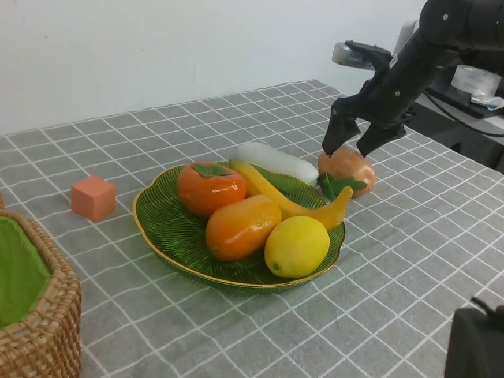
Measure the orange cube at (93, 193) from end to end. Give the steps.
Actual size ~ 5.7 cm
Edge pixels: (93, 175), (93, 220)
Apparent size = 220 - 175 = 45 px
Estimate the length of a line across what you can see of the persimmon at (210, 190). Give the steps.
Actual size ~ 8.7 cm
Edge pixels: (177, 190), (246, 190)
Apparent size = 246 - 177 = 69 px
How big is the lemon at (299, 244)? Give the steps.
Actual size ~ 8.1 cm
Edge pixels: (272, 272), (321, 223)
Apparent size = sqrt((321 - 272)**2 + (272 - 223)**2) = 69 px
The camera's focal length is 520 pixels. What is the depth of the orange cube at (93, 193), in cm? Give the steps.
Depth = focal length * actual size / apparent size = 520 * 5.7 / 45 = 65.9 cm
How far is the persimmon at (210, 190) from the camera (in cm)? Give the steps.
Depth = focal length * actual size / apparent size = 520 * 8.7 / 69 = 65.6 cm
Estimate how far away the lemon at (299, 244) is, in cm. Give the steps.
Depth = focal length * actual size / apparent size = 520 * 8.1 / 69 = 61.0 cm
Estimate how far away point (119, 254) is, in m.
0.605
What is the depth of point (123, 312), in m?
0.531
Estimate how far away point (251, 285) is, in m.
0.546
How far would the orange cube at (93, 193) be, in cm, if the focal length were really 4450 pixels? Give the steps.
Depth = focal length * actual size / apparent size = 4450 * 5.7 / 45 = 563.7 cm
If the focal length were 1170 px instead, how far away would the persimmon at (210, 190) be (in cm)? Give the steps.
Depth = focal length * actual size / apparent size = 1170 * 8.7 / 69 = 147.5 cm
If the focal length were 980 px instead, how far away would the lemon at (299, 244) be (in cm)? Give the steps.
Depth = focal length * actual size / apparent size = 980 * 8.1 / 69 = 115.0 cm
